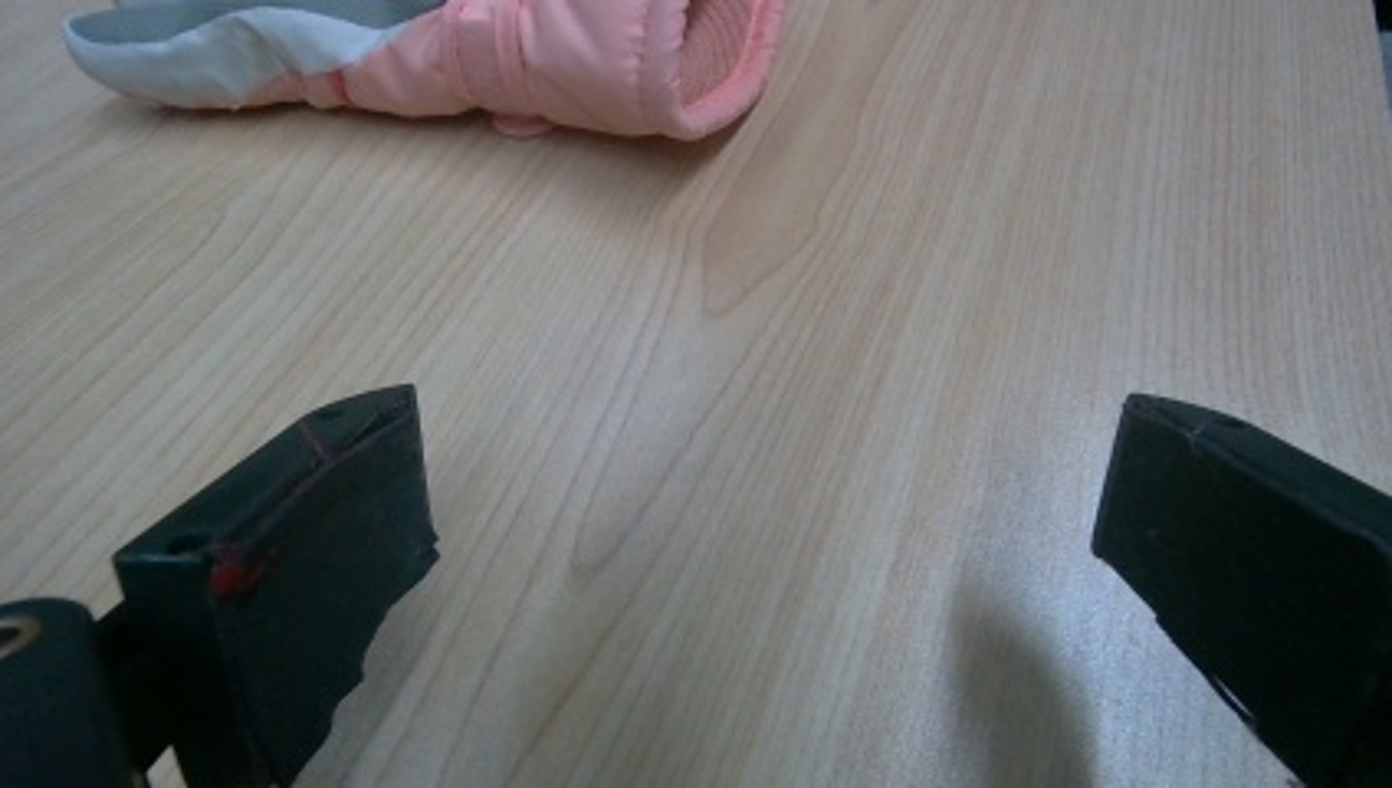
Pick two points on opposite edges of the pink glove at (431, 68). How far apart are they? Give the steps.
Real size: about 18.8 cm
Endpoints: (83, 68), (769, 68)
Size in the image = 769 - 83 = 686 px
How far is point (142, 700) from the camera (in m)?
0.058
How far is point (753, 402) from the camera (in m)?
0.133
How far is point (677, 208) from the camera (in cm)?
16.5
